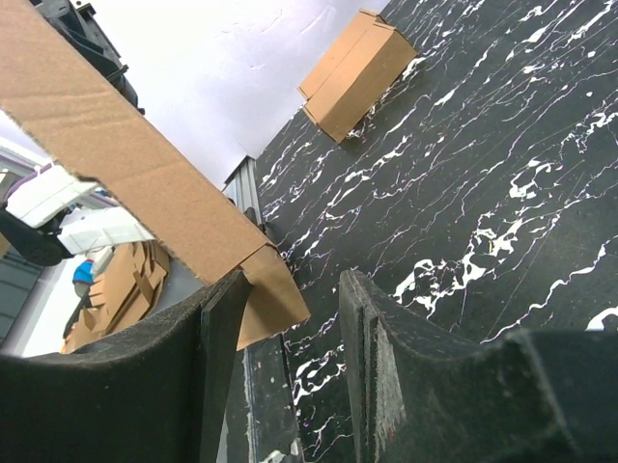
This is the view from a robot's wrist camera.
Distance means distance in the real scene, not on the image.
Distance between the spot at pixel [144, 232] and the spot at pixel [96, 277] please
Answer: Estimated: 33.0 inches.
Depth of the spot at pixel [439, 22] from the viewer?
Answer: I'd estimate 22.3 inches.
What's the 3D distance the spot at pixel [429, 122] to the spot at pixel [593, 103]?
Answer: I get 7.1 inches.
Report the depth value at the spot at pixel [254, 388].
Answer: 19.3 inches, roughly.
